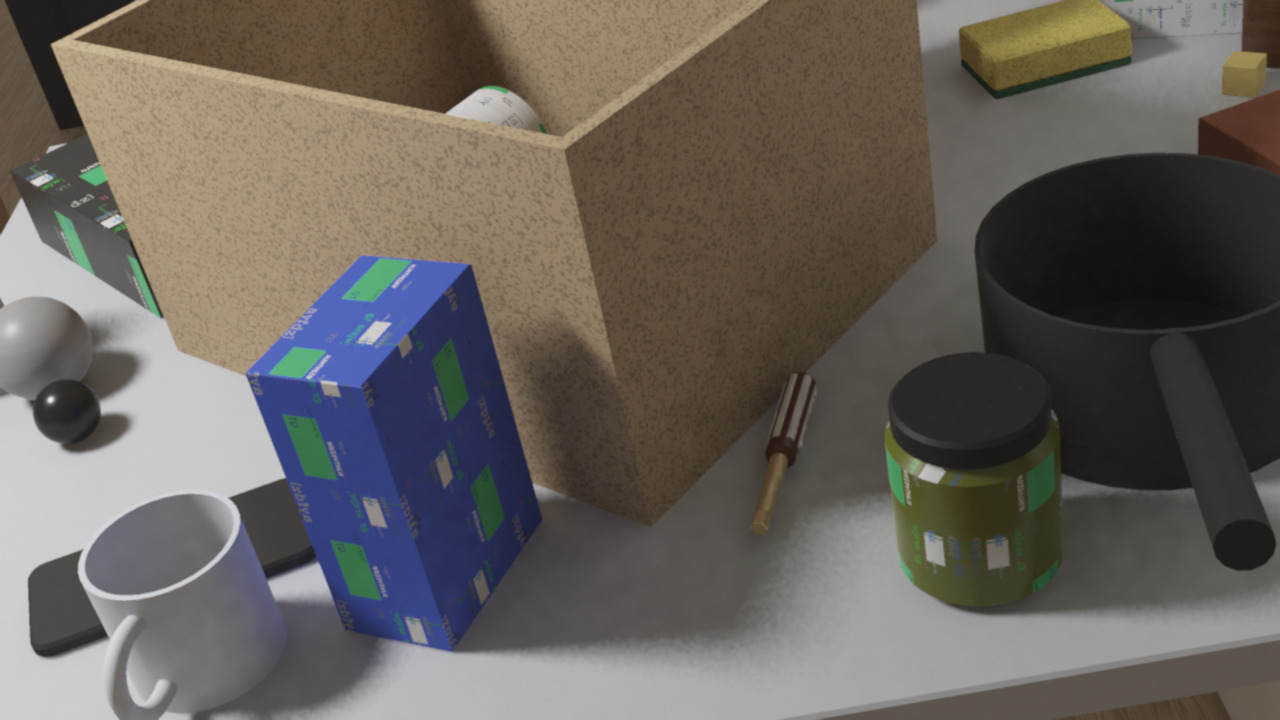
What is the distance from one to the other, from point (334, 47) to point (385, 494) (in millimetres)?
468

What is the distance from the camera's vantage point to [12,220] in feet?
4.18

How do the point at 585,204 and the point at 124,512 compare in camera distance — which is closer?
the point at 585,204

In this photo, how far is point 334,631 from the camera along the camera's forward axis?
803 millimetres

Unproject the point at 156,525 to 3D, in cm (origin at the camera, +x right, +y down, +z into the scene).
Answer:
(-24.2, 8.3, 80.0)

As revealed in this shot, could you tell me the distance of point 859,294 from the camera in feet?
3.08

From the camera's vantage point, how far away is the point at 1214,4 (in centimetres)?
115.1

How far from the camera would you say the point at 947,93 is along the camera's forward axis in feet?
3.82

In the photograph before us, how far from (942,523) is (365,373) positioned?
0.26 metres

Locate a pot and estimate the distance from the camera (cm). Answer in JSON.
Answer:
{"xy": [1149, 276], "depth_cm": 89.5}

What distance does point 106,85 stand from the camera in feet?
3.02

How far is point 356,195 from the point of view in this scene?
823 mm

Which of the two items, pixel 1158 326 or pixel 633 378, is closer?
pixel 633 378

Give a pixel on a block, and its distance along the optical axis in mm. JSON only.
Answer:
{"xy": [1244, 74], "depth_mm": 1072}

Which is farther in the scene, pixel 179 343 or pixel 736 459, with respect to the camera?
pixel 179 343

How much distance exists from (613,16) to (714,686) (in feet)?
1.65

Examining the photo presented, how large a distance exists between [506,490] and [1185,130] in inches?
21.40

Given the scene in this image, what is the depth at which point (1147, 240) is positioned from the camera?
0.88 m

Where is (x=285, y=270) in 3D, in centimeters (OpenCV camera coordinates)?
(-20.2, -5.1, 91.1)
